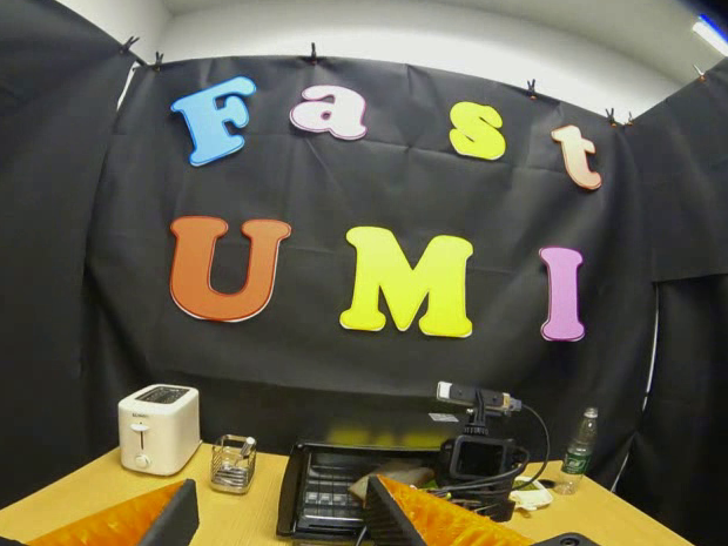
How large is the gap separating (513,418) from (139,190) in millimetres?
1159

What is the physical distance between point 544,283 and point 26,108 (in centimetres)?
135.6

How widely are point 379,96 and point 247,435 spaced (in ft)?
3.72

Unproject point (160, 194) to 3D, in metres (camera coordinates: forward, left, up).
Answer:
(0.859, 0.516, 0.252)

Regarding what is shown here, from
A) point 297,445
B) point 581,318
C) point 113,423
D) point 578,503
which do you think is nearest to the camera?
point 297,445

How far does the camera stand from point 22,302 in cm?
54.8

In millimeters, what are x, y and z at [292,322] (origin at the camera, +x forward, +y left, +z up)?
(823, 158, -125)

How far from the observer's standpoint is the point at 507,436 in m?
0.83

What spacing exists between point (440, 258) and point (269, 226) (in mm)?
420

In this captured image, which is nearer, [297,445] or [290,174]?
[297,445]

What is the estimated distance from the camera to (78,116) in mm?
681

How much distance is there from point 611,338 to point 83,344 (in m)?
1.41

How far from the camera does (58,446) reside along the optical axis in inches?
22.60

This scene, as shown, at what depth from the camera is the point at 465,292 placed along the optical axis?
34.97 inches

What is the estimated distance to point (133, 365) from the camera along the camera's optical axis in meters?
0.77

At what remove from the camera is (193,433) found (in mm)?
611

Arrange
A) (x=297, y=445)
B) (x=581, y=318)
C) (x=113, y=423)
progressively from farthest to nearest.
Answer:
1. (x=581, y=318)
2. (x=113, y=423)
3. (x=297, y=445)

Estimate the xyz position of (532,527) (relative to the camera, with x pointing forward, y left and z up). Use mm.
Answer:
(439, -313, -450)

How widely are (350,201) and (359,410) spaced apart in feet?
1.89

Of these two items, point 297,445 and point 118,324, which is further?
point 118,324

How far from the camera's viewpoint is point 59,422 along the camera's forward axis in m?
0.60

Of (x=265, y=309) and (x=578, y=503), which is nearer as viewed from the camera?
(x=578, y=503)

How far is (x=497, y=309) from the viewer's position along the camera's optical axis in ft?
2.89
